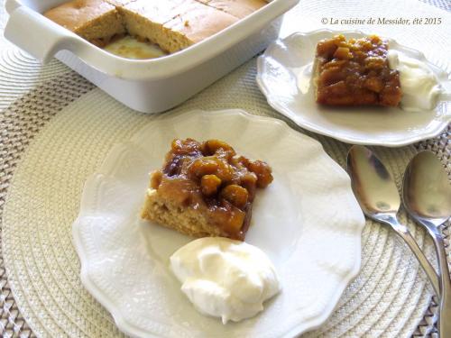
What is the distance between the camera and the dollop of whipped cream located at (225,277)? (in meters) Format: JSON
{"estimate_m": 0.412}
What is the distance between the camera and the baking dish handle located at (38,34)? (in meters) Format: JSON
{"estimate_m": 0.503}
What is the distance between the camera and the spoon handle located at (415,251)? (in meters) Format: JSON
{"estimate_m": 0.453}
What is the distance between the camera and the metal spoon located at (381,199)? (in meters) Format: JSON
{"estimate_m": 0.489}
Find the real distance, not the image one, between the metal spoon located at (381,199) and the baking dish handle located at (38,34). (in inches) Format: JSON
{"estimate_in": 11.6}
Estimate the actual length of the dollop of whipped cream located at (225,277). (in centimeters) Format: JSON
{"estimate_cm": 7.2}
